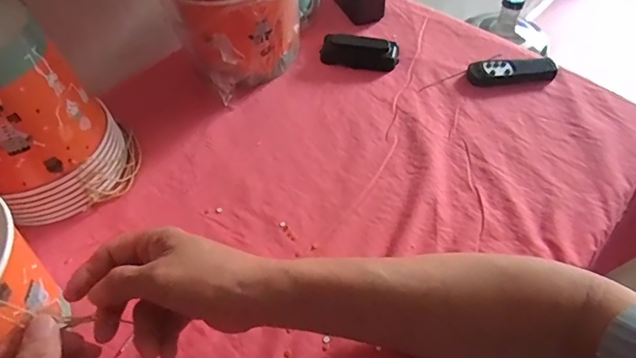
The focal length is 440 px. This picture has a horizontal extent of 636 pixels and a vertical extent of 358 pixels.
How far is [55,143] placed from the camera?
433 millimetres

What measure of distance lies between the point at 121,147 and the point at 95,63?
0.24m

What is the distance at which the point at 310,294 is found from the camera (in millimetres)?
325

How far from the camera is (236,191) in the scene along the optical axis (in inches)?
19.58

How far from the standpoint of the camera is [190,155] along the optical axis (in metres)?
0.53

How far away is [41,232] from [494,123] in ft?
1.75

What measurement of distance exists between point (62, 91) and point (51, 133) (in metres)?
0.04

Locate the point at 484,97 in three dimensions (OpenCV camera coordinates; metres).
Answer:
(0.216, -0.106, 0.575)

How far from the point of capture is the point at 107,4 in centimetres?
66.5

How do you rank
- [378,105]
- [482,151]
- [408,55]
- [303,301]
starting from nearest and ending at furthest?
[303,301], [482,151], [378,105], [408,55]

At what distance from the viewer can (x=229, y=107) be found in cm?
57.8

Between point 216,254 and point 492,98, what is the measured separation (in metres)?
0.42

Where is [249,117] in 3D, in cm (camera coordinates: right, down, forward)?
(-8.8, -7.9, 57.0)

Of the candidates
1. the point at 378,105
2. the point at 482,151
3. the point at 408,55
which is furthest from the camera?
the point at 408,55

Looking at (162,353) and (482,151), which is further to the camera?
(482,151)

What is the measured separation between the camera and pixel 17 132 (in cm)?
40.4

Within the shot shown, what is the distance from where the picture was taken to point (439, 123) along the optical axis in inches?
21.67

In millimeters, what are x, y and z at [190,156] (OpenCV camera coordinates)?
(-154, -27, 532)

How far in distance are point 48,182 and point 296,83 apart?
32.3cm

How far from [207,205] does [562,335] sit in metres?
0.35

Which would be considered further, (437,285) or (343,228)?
(343,228)

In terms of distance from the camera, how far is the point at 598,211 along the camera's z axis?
46.8 centimetres

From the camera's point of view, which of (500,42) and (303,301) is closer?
(303,301)
